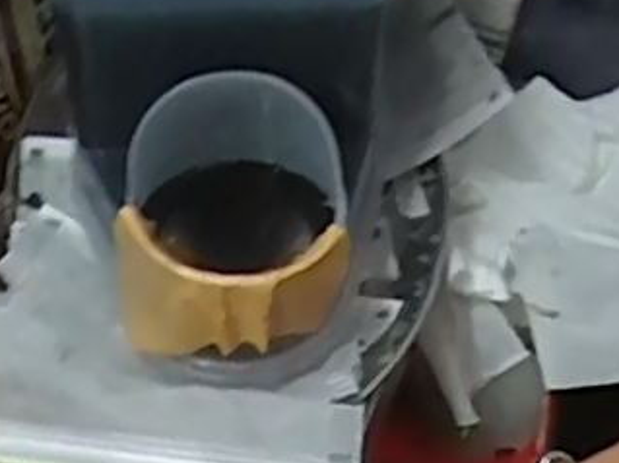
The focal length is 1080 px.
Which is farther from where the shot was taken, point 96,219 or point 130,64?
point 96,219

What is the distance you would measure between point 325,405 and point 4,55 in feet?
0.873

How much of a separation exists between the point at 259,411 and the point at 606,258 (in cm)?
20.6

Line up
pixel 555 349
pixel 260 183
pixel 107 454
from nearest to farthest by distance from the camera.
1. pixel 107 454
2. pixel 260 183
3. pixel 555 349

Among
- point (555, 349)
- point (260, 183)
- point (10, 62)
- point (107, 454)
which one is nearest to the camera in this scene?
point (107, 454)

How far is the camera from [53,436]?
42.0cm

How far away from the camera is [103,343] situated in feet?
1.474

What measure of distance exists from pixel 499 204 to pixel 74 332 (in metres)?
0.220

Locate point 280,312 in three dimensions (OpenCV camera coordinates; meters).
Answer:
(-0.011, 0.031, 0.412)

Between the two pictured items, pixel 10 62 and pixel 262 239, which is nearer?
pixel 262 239

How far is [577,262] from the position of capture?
520 millimetres

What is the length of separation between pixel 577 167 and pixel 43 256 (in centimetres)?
28.5

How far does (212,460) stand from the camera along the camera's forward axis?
0.404m

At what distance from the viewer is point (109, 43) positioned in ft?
1.426

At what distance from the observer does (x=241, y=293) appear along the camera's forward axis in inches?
15.80

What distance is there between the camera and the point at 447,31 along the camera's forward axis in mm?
585

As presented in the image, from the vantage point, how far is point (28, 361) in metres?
0.435

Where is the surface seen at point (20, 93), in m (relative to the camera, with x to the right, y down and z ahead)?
(-0.155, -0.074, 0.578)

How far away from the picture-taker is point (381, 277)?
49.0 cm

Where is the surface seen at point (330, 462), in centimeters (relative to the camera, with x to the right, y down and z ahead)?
(0.8, 8.6, 40.3)

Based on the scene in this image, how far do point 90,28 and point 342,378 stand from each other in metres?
0.172

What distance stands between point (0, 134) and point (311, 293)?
9.25 inches
